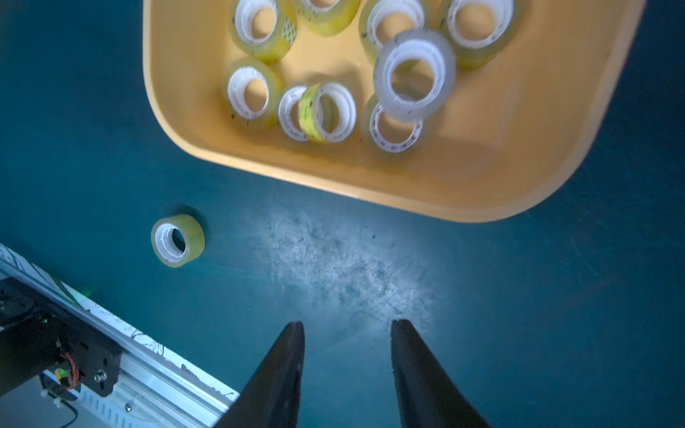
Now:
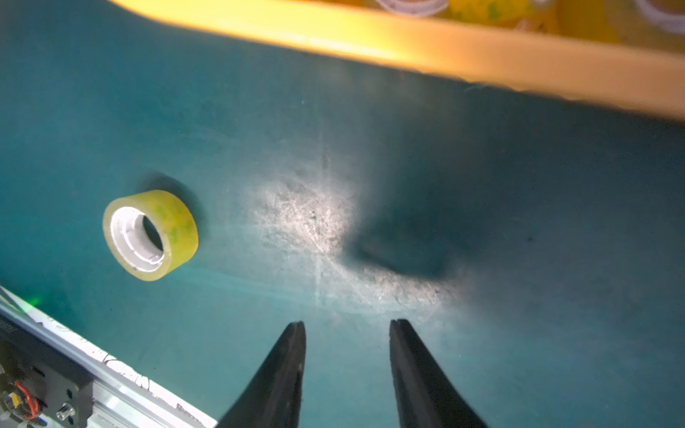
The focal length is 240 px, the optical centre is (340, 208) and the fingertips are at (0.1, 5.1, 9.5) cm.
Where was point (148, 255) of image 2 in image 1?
[175, 252]
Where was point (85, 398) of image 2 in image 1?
[114, 367]
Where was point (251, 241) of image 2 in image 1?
[236, 243]
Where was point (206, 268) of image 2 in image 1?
[208, 260]
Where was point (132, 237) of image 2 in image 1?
[166, 242]
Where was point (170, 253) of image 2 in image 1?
[188, 251]
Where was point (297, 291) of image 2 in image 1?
[261, 273]
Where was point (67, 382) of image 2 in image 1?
[105, 352]
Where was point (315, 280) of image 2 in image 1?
[271, 266]
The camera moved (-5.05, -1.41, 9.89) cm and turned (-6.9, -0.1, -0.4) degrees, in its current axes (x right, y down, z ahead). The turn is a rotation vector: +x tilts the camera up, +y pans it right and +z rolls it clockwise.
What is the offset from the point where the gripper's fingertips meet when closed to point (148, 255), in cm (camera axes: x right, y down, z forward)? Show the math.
Match in image 1: (175, 252)
Lens distortion: small
With the camera's turn undone = (175, 252) rotated by (6.9, 0.1, 0.4) degrees = (178, 221)
Parallax in y = 221 − 255 = -34 px
Pixels from centre = 221 − 208 = 13 px
Depth = (focal length × move down − pixels from centre × move ahead) / parallax = (240 × (-1.41) − 13 × 9.89) / (-34) = (-338.4 − 128.57) / (-34) = -466.97 / (-34) = 13.7 cm
Right of the camera ≈ -11.0 cm
Down from the camera ≈ 2.5 cm
Offset = (right, down, depth) − fingertips = (-11.0, 2.5, 13.7) − (0.1, 5.1, 9.5) = (-11.1, -2.6, 4.2) cm
Would closing now pinch that exact spot? no
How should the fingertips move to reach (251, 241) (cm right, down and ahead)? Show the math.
Match in image 1: (236, 243)
Lens distortion: small
With the camera's turn undone = (236, 243) rotated by (6.9, 0.1, 0.4) degrees = (237, 213)
Parallax in y = 213 − 241 = -28 px
Pixels from centre = 213 − 208 = 5 px
Depth = (focal length × move down − pixels from centre × move ahead) / parallax = (240 × (-1.41) − 5 × 9.89) / (-28) = (-338.4 − 49.45) / (-28) = -387.85 / (-28) = 13.9 cm
Right of the camera = (x − centre x) × depth / focal length = (251 − 340) × 13.9 / 240 = -5.2 cm
Down from the camera = (y − centre y) × depth / focal length = (241 − 208) × 13.9 / 240 = 1.9 cm
Offset = (right, down, depth) − fingertips = (-5.2, 1.9, 13.9) − (0.1, 5.1, 9.5) = (-5.3, -3.2, 4.4) cm
Would closing now pinch that exact spot? no
